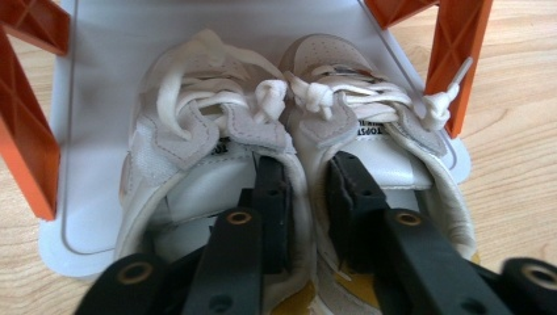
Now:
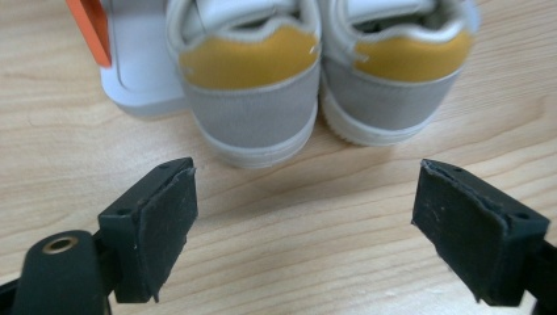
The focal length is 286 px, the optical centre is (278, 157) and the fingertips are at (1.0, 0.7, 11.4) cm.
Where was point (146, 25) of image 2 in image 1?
[107, 159]
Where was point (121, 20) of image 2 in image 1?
[79, 154]
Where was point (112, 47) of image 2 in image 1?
[60, 191]
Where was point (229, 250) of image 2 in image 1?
out of view
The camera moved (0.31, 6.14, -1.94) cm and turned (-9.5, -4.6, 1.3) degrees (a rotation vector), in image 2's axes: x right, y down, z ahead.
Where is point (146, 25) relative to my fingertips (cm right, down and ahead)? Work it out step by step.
Match in image 1: (107, 159)
Lens distortion: small
Without the rotation = (107, 159) rotated by (9.5, 4.6, -1.3) degrees = (135, 116)
Parallax in y = 116 − 25 = 91 px
Pixels from centre = 116 − 157 = -41 px
Depth = (focal length × move down − pixels from centre × move ahead) / parallax = (286 × 6.14 − (-41) × (-1.94)) / 91 = (1756.04 − 79.54) / 91 = 1676.5 / 91 = 18.4 cm
Right of the camera ≈ -8.6 cm
Down from the camera ≈ -8.7 cm
From the fingertips = (right, down, depth) − fingertips = (-8.6, -8.7, 18.4) − (1.0, 0.7, 11.4) = (-9.6, -9.4, 7.0) cm
If I closed now, would that point be between the fingertips? no
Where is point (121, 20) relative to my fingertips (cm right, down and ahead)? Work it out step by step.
Match in image 1: (79, 154)
Lens distortion: small
Without the rotation = (79, 154) rotated by (9.5, 4.6, -1.3) degrees = (108, 112)
Parallax in y = 112 − 20 = 92 px
Pixels from centre = 112 − 157 = -45 px
Depth = (focal length × move down − pixels from centre × move ahead) / parallax = (286 × 6.14 − (-45) × (-1.94)) / 92 = (1756.04 − 87.3) / 92 = 1668.74 / 92 = 18.1 cm
Right of the camera ≈ -10.0 cm
Down from the camera ≈ -8.9 cm
From the fingertips = (right, down, depth) − fingertips = (-10.0, -8.9, 18.1) − (1.0, 0.7, 11.4) = (-11.0, -9.6, 6.7) cm
If I closed now, would that point be between the fingertips? no
